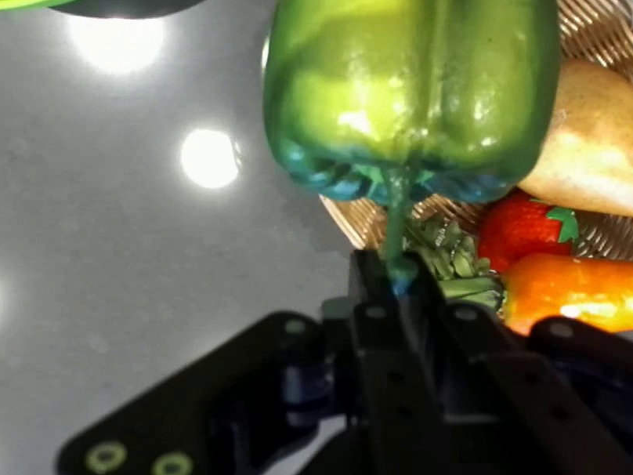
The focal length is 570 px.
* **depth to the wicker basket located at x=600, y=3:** 26 cm
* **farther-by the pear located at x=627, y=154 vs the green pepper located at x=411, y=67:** 11 cm
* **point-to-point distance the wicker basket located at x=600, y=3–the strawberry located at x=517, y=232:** 11 cm
